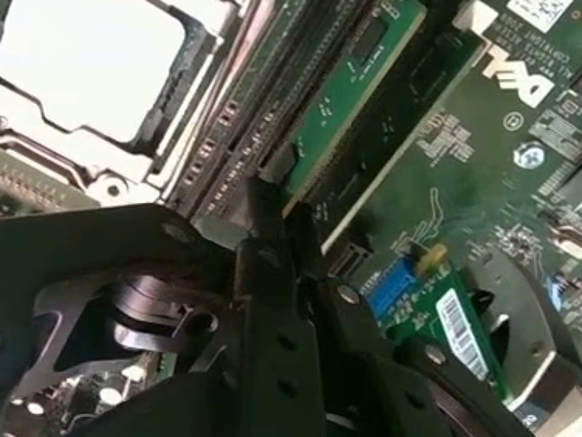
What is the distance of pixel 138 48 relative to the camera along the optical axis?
0.160 metres

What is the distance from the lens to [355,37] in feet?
0.536

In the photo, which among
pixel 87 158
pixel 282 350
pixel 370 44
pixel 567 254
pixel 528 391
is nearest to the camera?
pixel 282 350

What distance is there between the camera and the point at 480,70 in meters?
0.172

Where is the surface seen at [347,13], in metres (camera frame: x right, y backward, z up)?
(0.014, -0.162, 0.053)

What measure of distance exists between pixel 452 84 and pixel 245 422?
9.5cm

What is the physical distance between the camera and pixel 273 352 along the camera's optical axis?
0.091 metres

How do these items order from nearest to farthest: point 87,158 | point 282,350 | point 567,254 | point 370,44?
point 282,350
point 370,44
point 87,158
point 567,254

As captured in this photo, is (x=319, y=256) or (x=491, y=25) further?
(x=491, y=25)

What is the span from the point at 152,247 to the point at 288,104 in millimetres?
77

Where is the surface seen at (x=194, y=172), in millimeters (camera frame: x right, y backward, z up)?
(-29, -183, 14)

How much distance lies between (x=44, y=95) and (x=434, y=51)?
4.09 inches

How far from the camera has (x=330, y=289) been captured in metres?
0.132

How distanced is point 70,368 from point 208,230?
0.050 m

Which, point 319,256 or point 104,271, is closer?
point 104,271

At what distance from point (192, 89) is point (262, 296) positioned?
0.266 ft

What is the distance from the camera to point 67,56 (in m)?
0.161

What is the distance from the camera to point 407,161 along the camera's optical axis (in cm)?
18.5

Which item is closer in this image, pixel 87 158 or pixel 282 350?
pixel 282 350

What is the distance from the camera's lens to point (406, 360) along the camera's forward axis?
121 mm

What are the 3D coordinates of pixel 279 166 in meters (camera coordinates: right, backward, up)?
(-0.004, -0.171, 0.014)

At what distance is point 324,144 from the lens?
15.8 cm
